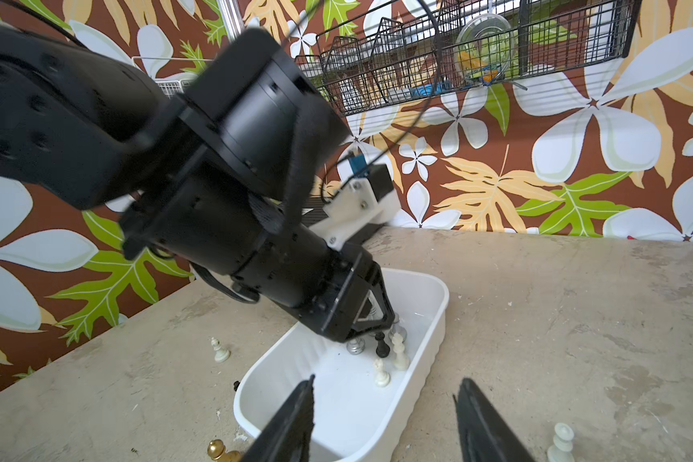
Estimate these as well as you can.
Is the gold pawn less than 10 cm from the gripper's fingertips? nope
